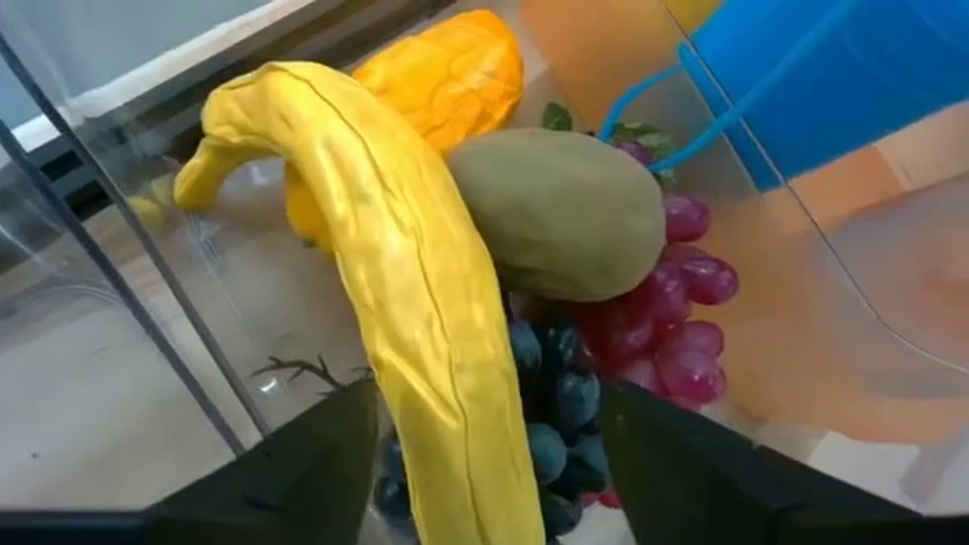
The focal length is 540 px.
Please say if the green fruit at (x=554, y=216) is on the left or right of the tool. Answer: The green fruit at (x=554, y=216)? right.
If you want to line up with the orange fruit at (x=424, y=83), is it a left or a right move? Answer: It's left for the orange fruit at (x=424, y=83).
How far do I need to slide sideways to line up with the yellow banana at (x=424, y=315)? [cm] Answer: About 1.4 cm left.
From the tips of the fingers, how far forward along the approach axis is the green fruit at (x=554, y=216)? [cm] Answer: The green fruit at (x=554, y=216): 4.9 cm.
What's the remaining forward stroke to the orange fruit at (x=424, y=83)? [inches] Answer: Estimated 3.8 in.
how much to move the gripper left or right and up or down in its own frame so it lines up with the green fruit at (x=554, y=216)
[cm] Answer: The gripper should go 2.0 cm right and 2.8 cm up.
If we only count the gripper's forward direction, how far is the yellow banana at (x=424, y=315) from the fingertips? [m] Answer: Close to 0.010 m.
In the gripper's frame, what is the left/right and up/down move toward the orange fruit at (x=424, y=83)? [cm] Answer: Go 1.7 cm left and 6.3 cm up.
